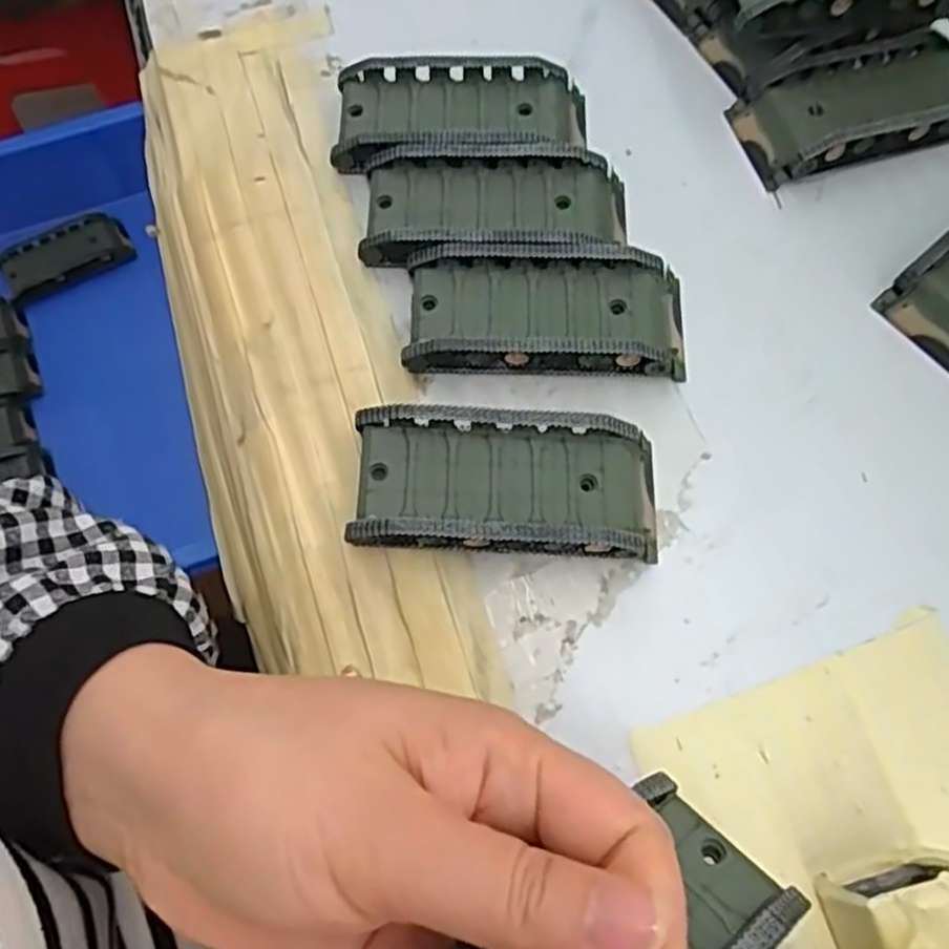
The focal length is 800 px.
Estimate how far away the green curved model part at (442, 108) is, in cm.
31.2
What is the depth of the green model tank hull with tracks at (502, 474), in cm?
25.5
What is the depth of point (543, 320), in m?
0.272
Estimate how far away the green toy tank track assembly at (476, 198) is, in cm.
29.7
